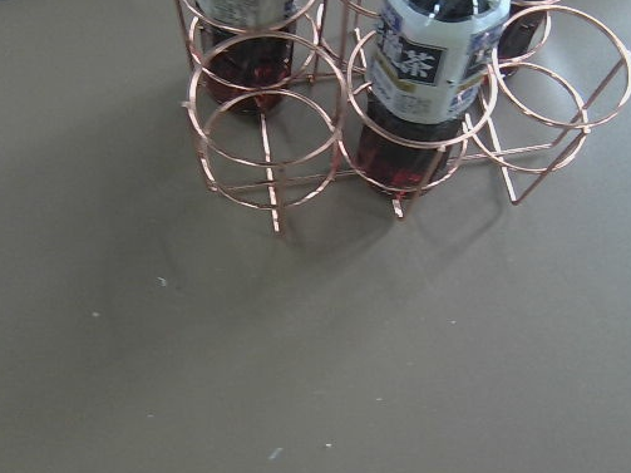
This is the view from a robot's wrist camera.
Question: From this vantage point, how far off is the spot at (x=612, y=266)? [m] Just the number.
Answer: 0.427

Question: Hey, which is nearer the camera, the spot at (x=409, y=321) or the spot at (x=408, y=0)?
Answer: spot at (x=408, y=0)

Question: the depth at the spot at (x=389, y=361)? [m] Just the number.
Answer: 0.398

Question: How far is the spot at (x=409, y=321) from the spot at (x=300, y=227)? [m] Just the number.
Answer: 0.104

